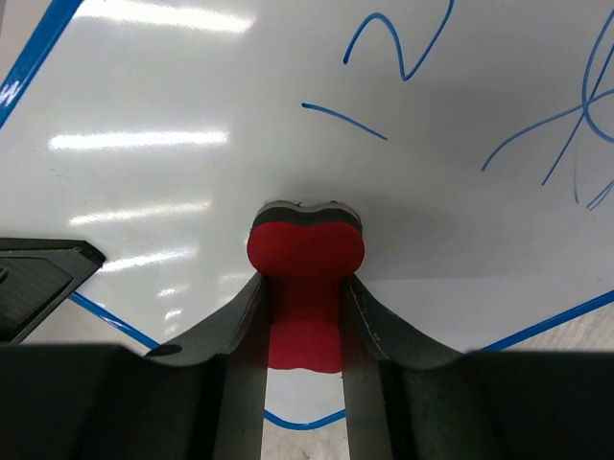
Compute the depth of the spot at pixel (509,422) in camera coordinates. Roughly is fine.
In camera coordinates, the spot at pixel (509,422) has a depth of 3 cm.
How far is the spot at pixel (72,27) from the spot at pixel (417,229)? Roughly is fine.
The vector from the spot at pixel (72,27) to the spot at pixel (417,229) has a length of 13 cm.
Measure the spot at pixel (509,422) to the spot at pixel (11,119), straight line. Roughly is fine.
The estimated distance from the spot at pixel (11,119) to the spot at pixel (509,422) is 16 cm.
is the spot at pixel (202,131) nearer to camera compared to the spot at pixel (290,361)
yes
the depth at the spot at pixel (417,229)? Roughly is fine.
The spot at pixel (417,229) appears at a camera distance of 14 cm.
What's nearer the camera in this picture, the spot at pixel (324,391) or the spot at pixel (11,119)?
Between the spot at pixel (324,391) and the spot at pixel (11,119), the lens is nearest to the spot at pixel (11,119).
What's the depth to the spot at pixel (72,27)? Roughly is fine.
The spot at pixel (72,27) lies at roughly 11 cm from the camera.
